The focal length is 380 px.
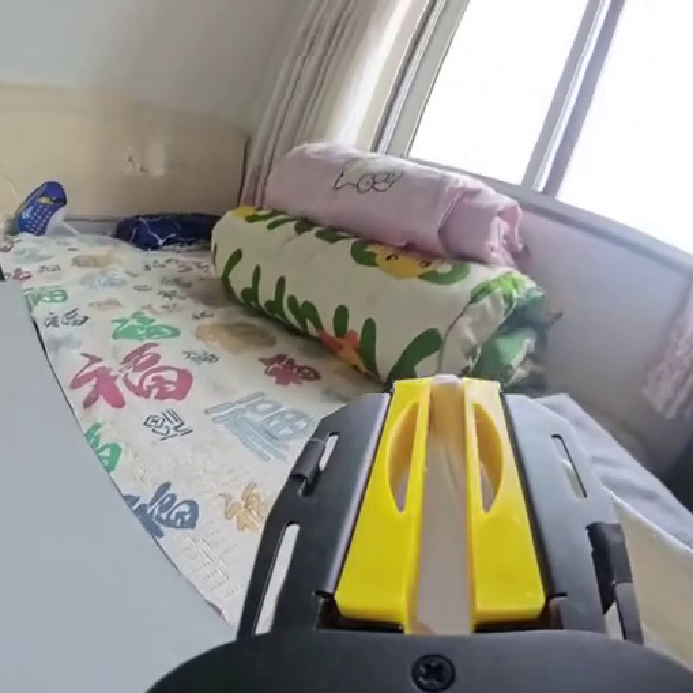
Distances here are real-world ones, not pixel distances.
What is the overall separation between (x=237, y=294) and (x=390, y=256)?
0.76 m

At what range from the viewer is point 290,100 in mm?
2561

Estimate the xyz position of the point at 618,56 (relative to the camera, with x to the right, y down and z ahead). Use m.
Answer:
(1.423, -1.750, 1.461)

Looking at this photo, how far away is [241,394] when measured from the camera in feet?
3.49

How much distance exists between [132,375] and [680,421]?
6.716 feet

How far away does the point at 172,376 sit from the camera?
1050 millimetres

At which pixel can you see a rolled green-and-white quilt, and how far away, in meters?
(369,300), 1.247 meters

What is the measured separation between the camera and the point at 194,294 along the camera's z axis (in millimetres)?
1743

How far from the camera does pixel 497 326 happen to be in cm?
107.5

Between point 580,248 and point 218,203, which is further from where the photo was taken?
point 218,203

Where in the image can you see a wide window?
[588, 90]

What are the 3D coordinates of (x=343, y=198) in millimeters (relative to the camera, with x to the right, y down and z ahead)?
(-29, -605, 1530)

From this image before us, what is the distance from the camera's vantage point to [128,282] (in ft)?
5.49

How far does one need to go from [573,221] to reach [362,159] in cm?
101.7

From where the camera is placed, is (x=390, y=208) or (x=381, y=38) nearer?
(x=390, y=208)

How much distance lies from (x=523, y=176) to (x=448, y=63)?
114.3 cm

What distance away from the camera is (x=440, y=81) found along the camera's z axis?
7.743 ft

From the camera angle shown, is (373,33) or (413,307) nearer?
(413,307)

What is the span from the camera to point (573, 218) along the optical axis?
153.9cm

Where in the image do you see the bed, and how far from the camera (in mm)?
(195,390), 1020 mm
